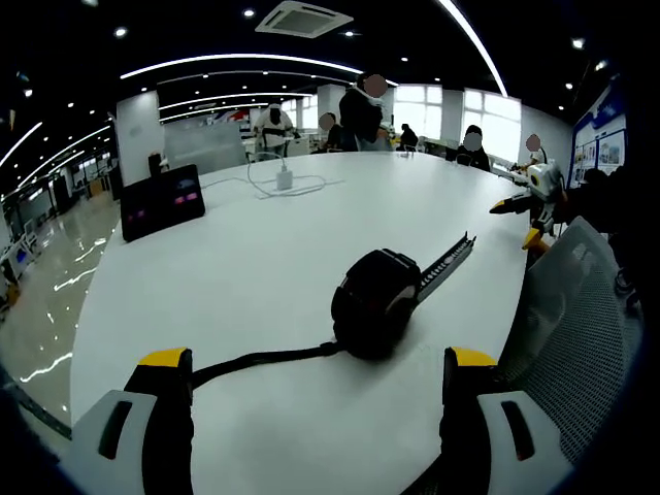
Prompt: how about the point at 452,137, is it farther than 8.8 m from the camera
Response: no

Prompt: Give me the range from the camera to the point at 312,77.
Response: 4.64 m

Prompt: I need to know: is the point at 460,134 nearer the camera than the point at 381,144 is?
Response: no

